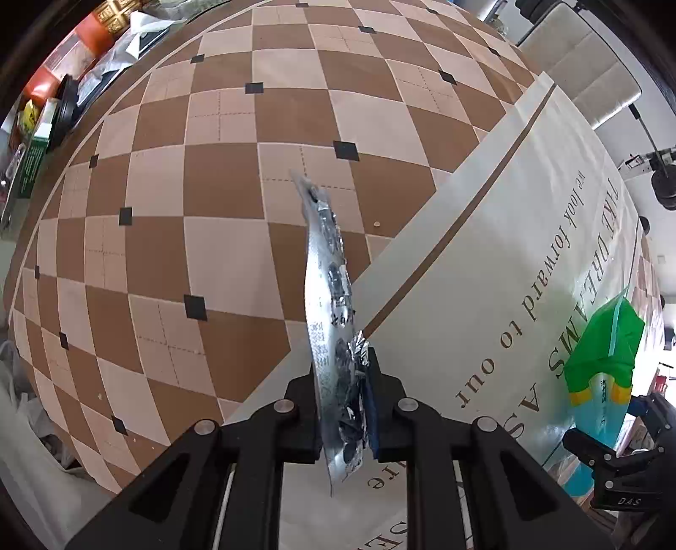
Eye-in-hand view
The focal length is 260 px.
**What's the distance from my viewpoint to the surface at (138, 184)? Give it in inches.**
6.2 inches.

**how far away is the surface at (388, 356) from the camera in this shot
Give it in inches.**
6.6 inches.

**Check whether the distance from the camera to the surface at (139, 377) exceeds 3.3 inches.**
Yep.

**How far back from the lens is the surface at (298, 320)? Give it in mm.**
165 millimetres.

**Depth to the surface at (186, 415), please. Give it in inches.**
5.9 inches.

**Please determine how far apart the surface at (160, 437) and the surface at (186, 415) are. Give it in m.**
0.042 metres.

